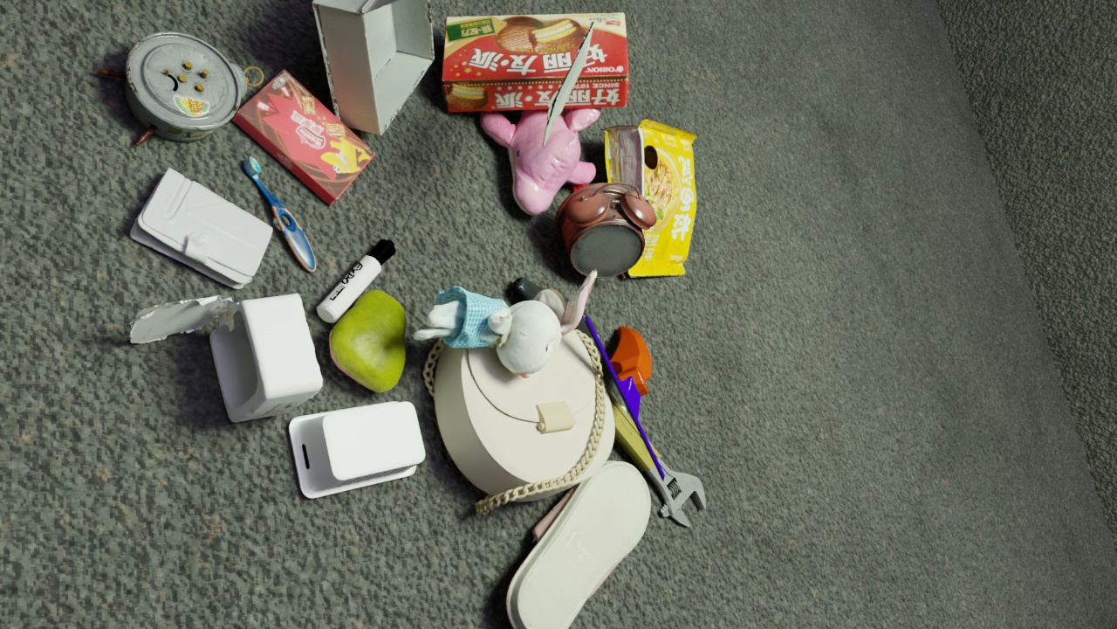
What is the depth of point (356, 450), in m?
0.77
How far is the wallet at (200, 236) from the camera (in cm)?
77.2
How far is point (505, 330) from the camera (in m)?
0.79
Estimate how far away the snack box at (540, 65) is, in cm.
103.5
